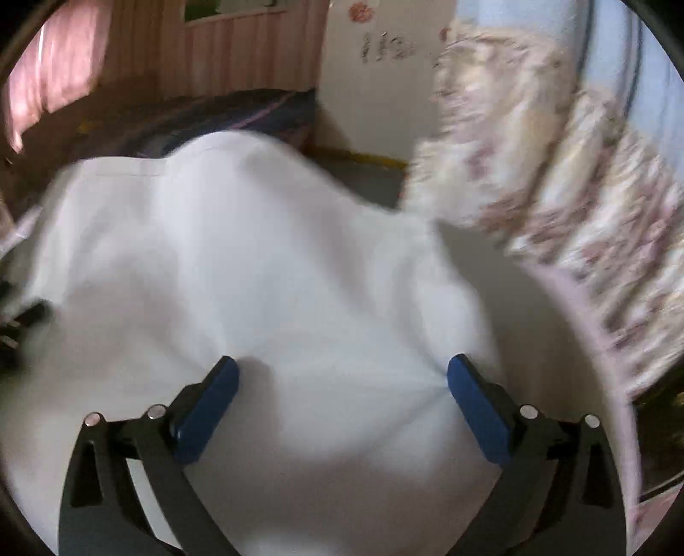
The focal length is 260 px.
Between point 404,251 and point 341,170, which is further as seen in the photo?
point 341,170

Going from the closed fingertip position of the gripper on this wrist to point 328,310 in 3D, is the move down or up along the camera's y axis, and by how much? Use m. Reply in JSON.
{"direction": "up", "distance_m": 0.022}

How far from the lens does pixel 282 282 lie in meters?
0.133

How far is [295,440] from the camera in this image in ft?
0.318

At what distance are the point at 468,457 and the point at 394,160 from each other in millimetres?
2454

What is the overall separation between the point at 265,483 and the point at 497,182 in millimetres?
279

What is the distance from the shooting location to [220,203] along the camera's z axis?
0.476 ft

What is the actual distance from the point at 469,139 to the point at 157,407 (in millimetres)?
313

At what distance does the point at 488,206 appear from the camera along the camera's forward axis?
222 mm

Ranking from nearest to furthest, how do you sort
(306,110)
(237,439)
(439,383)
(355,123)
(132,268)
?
(237,439), (439,383), (132,268), (306,110), (355,123)

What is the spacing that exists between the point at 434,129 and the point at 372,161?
0.650 meters

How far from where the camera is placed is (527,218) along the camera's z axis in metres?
0.239

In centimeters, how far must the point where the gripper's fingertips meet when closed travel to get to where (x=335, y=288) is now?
3.4

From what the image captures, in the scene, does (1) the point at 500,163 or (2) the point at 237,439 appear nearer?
(2) the point at 237,439

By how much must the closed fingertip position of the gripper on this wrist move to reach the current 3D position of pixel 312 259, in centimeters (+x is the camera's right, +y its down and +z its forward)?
(-1.7, -4.8, 0.8)

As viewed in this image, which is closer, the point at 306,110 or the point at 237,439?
the point at 237,439

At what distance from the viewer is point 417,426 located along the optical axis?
0.102 m

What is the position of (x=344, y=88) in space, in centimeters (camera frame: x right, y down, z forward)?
(1.7, -159.9, 177.4)

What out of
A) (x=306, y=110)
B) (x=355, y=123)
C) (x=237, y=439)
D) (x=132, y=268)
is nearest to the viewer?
(x=237, y=439)

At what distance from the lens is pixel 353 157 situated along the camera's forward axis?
7.269ft

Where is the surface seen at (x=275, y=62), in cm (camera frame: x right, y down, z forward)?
(-70.3, -229.8, 200.3)

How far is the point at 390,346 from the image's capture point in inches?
4.89

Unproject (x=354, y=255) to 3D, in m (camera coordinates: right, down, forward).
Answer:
(0.007, -0.015, 0.149)

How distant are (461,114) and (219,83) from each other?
126.83 inches

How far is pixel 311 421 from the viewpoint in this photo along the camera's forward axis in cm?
10.4

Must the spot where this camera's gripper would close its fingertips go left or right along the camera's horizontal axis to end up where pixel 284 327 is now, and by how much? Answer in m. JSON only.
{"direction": "left", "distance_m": 0.030}

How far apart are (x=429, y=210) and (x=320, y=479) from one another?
0.304 m
